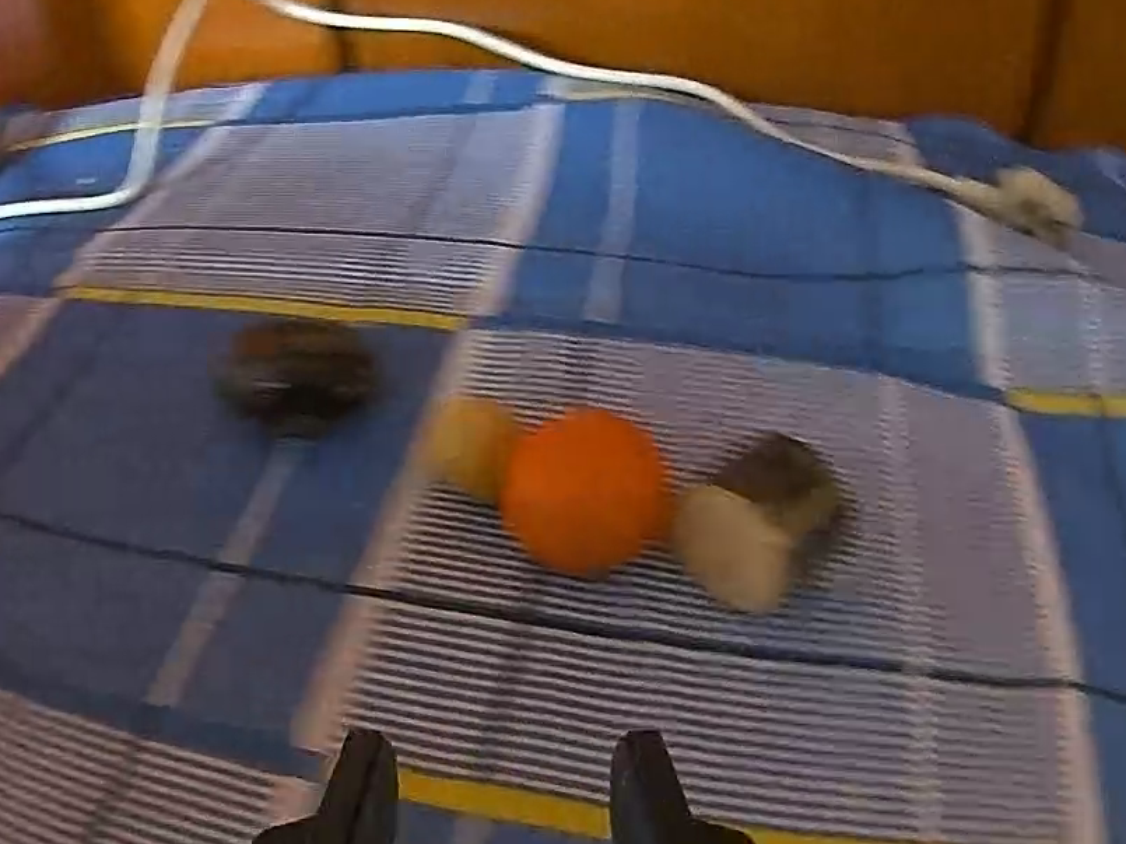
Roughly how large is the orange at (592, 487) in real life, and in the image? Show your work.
True size ≈ 3.9 cm
Edge pixels: (507, 531), (663, 452)
Size in the image = √((663 − 507)² + (531 − 452)²) = 175 px
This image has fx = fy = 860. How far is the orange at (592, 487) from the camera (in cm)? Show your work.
Distance = focal length × true size / size in the image = 860 × 3.9 / 175 = 19.2 cm
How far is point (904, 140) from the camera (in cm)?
36.0
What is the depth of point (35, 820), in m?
0.165
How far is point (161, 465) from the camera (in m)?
0.239
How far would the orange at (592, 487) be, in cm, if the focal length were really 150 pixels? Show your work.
Distance = focal length × true size / size in the image = 150 × 3.9 / 175 = 3.3 cm
